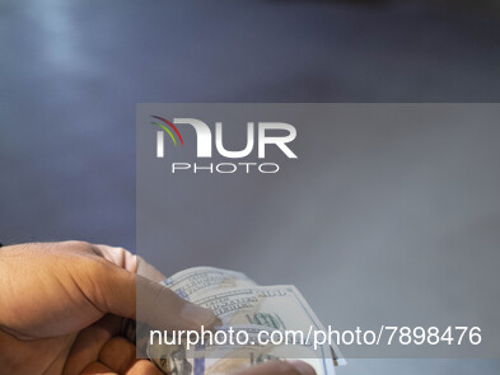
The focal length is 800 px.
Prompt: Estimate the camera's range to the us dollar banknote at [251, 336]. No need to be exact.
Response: 0.45 meters.

